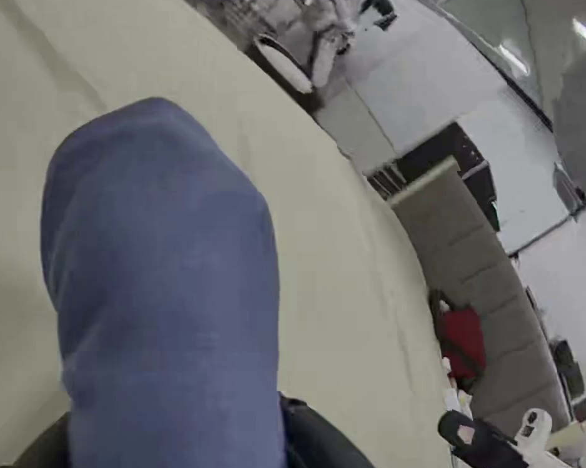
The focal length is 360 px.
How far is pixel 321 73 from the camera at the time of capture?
2.632 metres

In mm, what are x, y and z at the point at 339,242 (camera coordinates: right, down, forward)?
(90, 15, 680)

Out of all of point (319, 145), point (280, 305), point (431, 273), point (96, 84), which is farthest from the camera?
point (431, 273)

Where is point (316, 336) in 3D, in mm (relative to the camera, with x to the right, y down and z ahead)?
(31, 120, 415)

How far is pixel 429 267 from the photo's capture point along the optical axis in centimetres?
139.8

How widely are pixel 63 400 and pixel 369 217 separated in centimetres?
98.7

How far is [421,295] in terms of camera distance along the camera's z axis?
3.889 ft

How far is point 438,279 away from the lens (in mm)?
1355

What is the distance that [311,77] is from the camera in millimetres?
2653

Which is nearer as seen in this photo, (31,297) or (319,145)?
(31,297)

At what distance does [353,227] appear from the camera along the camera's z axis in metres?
0.831

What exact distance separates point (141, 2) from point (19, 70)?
0.434 meters

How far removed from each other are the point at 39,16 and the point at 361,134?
323.8 cm

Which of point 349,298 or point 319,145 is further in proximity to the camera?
point 319,145

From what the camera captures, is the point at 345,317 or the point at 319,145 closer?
the point at 345,317

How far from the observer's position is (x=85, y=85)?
0.283 metres

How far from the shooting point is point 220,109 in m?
0.532

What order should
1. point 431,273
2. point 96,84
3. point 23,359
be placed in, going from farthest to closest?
1. point 431,273
2. point 96,84
3. point 23,359

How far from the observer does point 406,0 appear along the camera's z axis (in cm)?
328.4

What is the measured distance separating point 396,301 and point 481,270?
0.629m

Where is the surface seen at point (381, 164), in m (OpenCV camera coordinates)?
(0.808, -0.605, 3.127)

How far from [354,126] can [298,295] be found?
3181mm

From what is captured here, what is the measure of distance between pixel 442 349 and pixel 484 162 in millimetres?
3764
